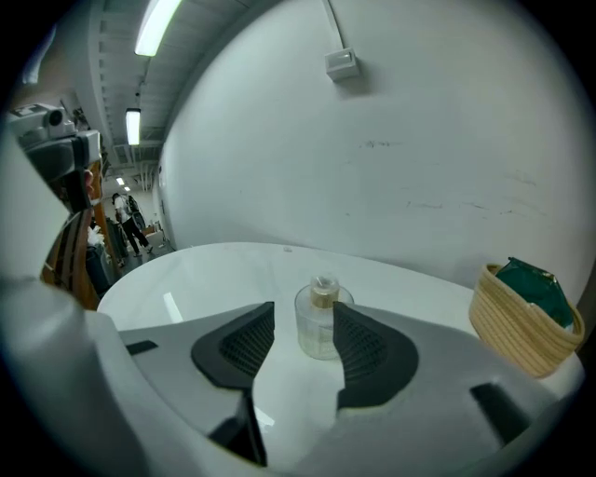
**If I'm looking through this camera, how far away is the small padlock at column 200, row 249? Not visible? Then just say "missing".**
missing

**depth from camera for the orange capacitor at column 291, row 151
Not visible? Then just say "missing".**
missing

